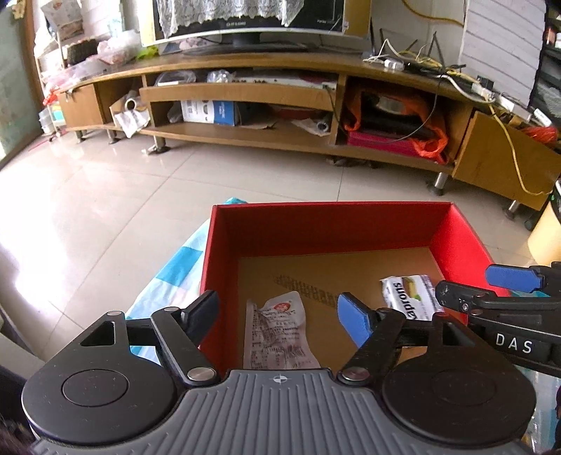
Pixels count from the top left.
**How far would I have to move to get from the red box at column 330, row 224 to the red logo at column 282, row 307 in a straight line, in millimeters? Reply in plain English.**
The segment joining the red box at column 330, row 224 and the red logo at column 282, row 307 has a length of 101 mm.

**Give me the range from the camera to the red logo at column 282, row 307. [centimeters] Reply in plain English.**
The distance between the lens and the red logo at column 282, row 307 is 23.6 cm.

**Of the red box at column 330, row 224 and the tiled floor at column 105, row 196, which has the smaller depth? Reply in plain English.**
Looking at the red box at column 330, row 224 and the tiled floor at column 105, row 196, the camera sits closer to the red box.

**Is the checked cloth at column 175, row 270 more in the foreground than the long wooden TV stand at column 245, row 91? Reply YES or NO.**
YES

